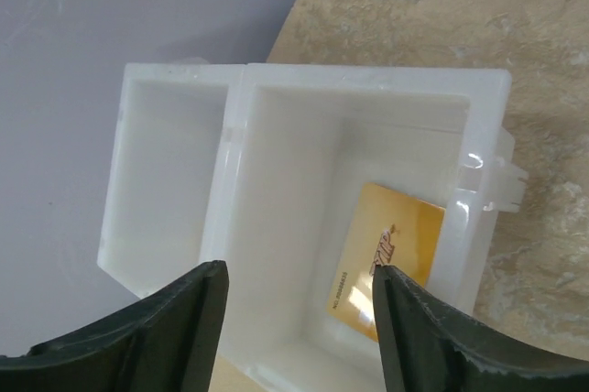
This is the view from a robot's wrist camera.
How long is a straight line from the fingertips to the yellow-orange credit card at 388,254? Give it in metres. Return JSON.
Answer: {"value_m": 0.088}
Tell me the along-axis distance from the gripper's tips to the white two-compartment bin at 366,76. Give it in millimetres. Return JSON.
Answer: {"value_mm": 58}
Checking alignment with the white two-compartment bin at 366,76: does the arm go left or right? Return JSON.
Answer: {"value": "right"}
